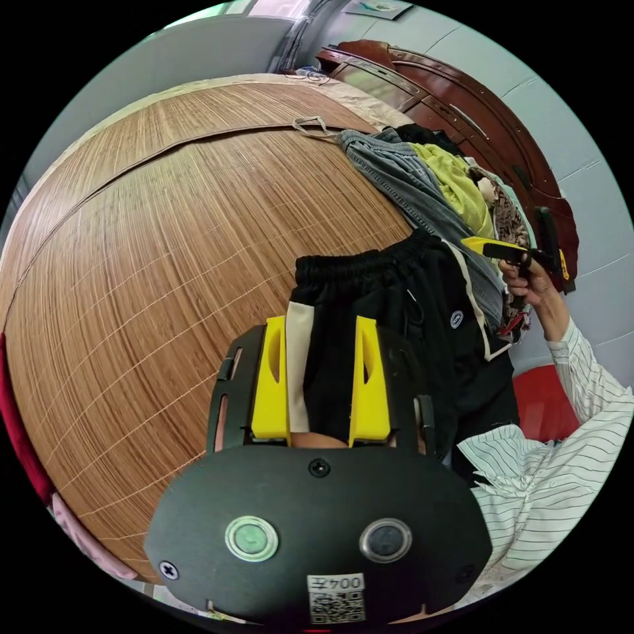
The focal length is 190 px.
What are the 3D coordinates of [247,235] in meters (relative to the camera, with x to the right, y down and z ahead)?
(-0.106, -0.129, 0.247)

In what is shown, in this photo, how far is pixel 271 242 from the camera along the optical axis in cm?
25.8

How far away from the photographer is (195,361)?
0.193 meters

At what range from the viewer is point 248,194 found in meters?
0.260

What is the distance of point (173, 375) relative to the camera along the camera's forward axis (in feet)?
0.584

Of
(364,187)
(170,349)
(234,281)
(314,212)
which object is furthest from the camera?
(364,187)

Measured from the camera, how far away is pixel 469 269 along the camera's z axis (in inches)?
14.31

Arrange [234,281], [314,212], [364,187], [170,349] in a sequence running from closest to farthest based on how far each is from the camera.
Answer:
[170,349] → [234,281] → [314,212] → [364,187]

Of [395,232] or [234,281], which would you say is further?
[395,232]

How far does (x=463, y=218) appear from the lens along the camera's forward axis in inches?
13.14

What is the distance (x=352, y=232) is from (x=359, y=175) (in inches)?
8.17

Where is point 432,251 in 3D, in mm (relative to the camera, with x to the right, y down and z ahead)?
(223, -141, 312)

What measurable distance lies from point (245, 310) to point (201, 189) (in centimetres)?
23.6

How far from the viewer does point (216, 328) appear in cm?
21.0

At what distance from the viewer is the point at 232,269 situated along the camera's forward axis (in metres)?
0.230

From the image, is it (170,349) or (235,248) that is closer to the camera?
(170,349)

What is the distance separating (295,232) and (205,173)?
219 mm

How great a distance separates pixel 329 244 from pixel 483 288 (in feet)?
1.451

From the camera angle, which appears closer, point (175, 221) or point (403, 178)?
point (175, 221)

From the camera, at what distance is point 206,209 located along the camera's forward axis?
0.229 m

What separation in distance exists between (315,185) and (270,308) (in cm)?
27.3

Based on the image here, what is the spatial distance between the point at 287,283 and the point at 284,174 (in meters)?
0.241

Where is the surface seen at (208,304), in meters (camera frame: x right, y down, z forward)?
(-0.141, -0.023, 0.211)
